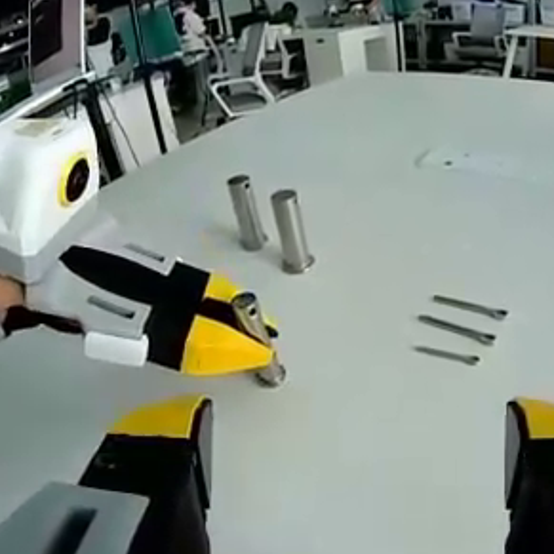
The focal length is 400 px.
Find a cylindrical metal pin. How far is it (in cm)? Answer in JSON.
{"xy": [297, 259], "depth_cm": 31.4}
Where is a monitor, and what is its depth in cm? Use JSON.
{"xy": [56, 6], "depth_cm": 55.7}
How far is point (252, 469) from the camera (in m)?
0.175
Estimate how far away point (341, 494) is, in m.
0.160
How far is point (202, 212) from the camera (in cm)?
43.8
